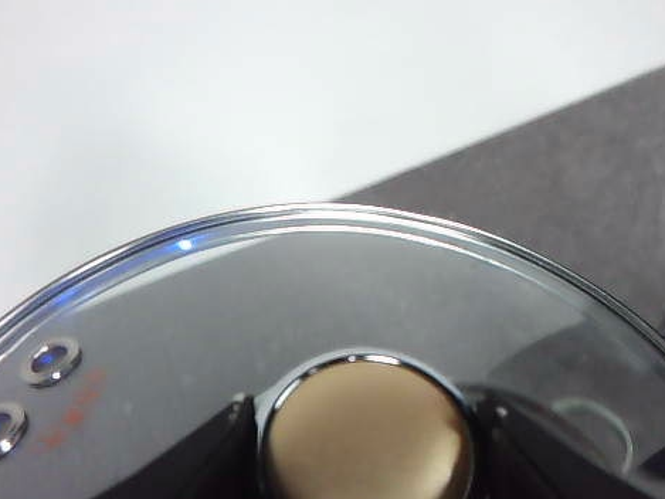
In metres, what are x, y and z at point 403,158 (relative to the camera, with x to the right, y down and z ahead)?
(0.105, -0.135, 0.955)

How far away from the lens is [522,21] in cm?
91.4

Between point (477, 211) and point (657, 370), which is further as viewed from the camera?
point (477, 211)

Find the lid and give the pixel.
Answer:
(328,312)

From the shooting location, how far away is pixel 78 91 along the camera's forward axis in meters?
0.700

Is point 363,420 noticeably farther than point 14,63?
No

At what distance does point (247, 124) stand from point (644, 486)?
0.704m

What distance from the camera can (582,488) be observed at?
0.284ft

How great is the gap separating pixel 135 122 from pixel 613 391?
0.664 m

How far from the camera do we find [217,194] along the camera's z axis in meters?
0.844

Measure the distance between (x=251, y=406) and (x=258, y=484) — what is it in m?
0.016

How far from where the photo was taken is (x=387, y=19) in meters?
0.813

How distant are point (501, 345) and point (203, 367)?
91 millimetres

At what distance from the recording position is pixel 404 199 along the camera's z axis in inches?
35.94

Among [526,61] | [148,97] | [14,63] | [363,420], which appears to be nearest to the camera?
[363,420]

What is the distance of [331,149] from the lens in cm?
88.6

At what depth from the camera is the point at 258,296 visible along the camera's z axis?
0.209 meters

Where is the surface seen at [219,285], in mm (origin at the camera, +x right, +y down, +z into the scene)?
(-37, 12, 211)
